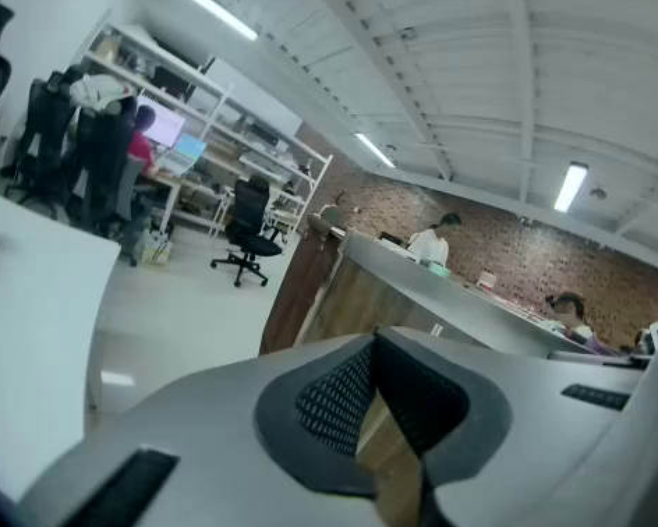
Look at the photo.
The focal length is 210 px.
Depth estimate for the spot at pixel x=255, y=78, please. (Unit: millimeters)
2606 mm.
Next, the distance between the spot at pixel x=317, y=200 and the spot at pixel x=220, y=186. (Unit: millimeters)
3680 mm.
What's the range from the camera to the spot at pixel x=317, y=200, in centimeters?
622.1 cm.
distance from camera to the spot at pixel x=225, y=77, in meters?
3.490 m.
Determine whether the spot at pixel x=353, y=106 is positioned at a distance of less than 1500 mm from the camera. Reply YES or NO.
NO.
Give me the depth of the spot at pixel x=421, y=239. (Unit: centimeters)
192.1 cm.
